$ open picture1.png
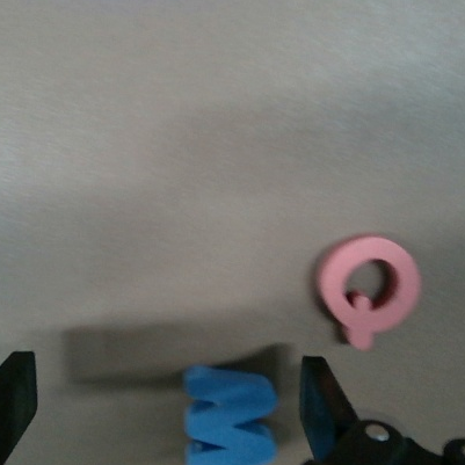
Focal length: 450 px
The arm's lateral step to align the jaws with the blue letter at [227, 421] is 2.1cm right.
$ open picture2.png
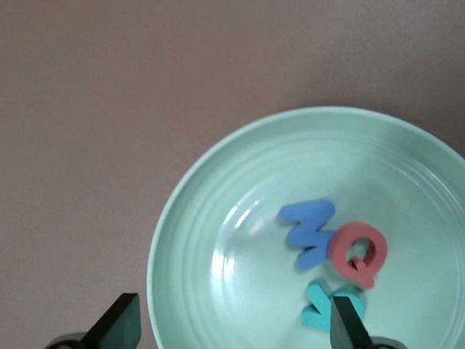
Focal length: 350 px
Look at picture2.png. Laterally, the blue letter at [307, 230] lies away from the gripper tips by 3.9cm right.
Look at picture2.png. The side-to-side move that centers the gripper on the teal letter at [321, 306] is 4.7cm right.
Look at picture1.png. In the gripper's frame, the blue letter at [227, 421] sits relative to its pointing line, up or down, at 1.1cm down.
